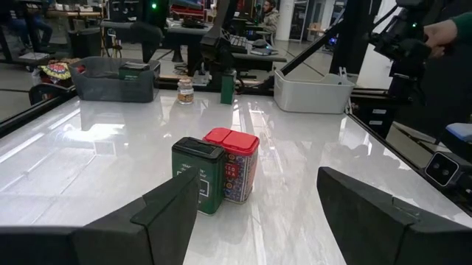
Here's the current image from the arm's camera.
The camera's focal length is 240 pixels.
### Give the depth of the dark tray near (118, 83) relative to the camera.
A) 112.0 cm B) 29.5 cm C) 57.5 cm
C) 57.5 cm

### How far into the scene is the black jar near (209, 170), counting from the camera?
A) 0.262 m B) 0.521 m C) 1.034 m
A) 0.262 m

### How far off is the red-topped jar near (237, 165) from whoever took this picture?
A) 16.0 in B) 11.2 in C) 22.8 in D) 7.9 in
B) 11.2 in

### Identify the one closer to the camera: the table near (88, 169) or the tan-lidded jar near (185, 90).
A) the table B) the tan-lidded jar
A) the table

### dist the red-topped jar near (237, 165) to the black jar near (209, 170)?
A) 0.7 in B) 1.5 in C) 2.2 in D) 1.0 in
B) 1.5 in

